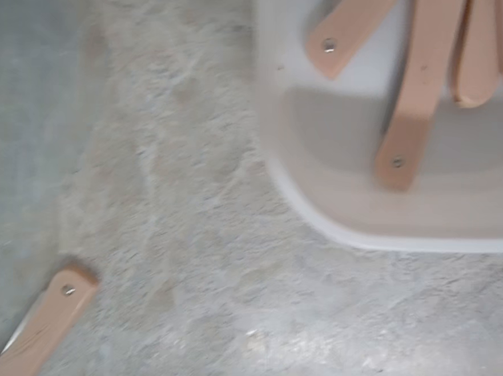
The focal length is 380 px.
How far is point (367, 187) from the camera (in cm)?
19.8
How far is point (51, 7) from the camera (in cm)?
17.7
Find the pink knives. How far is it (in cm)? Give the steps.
Pixel: (423, 68)
Opposite edges: (403, 68), (447, 79)
Apparent size = √((447 − 403)² + (79 − 68)²) = 45 px
Real size ≈ 2.1 cm
Depth = focal length × real size ÷ apparent size = 380 × 2.1 ÷ 45 = 17.7 cm
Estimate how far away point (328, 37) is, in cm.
17.5
